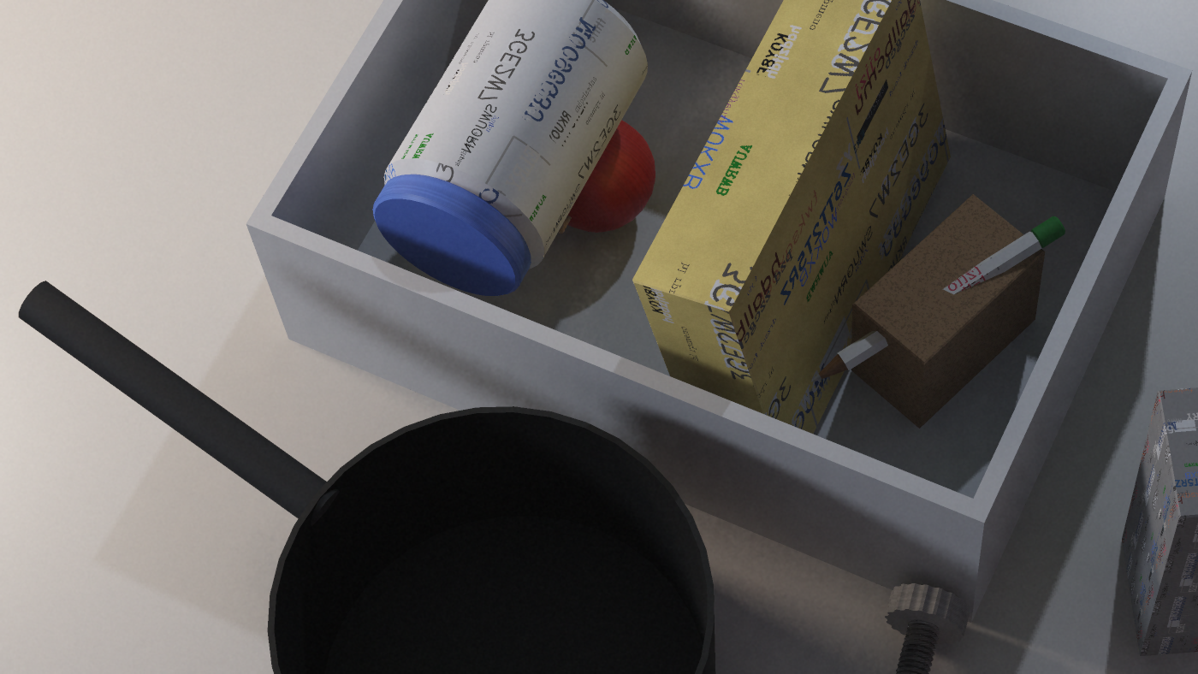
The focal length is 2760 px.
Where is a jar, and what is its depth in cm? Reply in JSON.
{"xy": [509, 140], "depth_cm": 130.1}
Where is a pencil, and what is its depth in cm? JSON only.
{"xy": [957, 286], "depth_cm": 132.9}
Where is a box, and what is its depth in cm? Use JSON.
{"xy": [943, 321], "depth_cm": 132.2}
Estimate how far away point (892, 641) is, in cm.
132.8
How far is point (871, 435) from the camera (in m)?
1.376
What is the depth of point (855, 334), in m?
1.355
